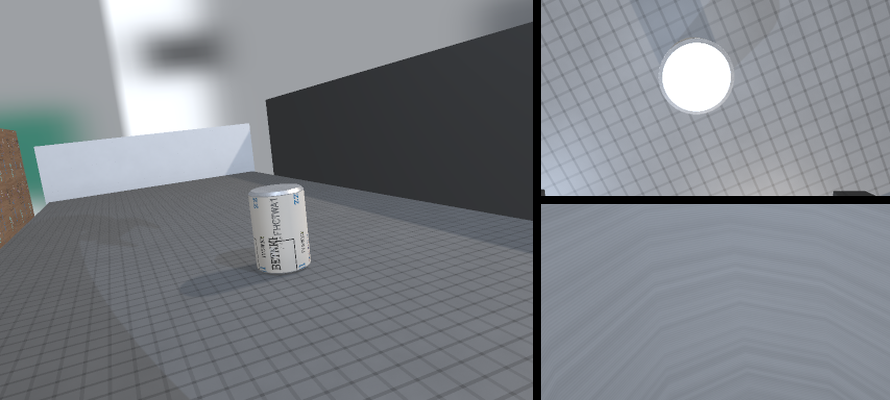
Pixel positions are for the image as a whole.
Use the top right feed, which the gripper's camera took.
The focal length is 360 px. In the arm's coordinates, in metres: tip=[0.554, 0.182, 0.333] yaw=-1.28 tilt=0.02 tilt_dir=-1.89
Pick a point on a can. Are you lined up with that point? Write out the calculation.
Can: pixel (696, 76)
Going straight down, the gripper lands at: (684, 86)
Offset right in the image ≈ 0.012 m
Offset up in the image ≈ 0.010 m
Image right, in the arm's axes = (cos(yaw), sin(yaw)) = (cos(-1.28), sin(-1.28)) = (0.287, -0.958)
Image up, in the arm's axes = (-sin(yaw), cos(yaw)) = (0.958, 0.287)
Move = offset right * image right + offset up * image up = 0.012 * (0.287, -0.958) + 0.010 * (0.958, 0.287) = (0.013, -0.009) m
Goal = tip + move = (0.554, 0.182) + (0.013, -0.009) = (0.567, 0.173) m
Distance to move = sqrt(0.013^2 + (-0.009)^2) = 0.016 m
Lined up (within 0.02 m)? 0.016 < 0.02, so yes
